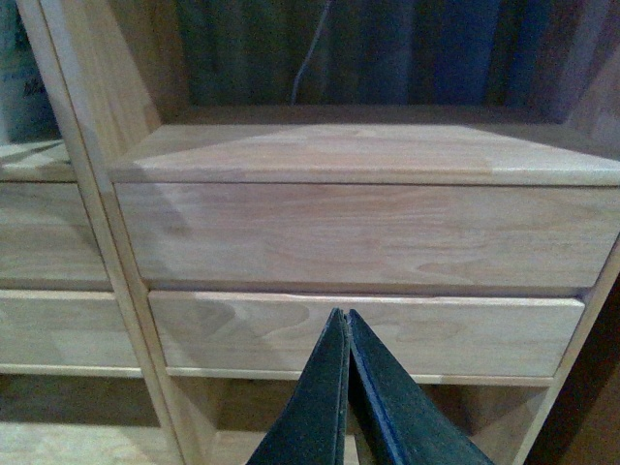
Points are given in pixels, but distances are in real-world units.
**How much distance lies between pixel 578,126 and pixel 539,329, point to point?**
266 mm

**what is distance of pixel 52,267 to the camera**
485 mm

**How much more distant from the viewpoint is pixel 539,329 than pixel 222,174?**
98 mm

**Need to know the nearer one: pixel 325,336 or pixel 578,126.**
Pixel 325,336

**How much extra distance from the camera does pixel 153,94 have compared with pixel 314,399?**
444 mm

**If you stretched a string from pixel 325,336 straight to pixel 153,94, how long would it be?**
521 mm

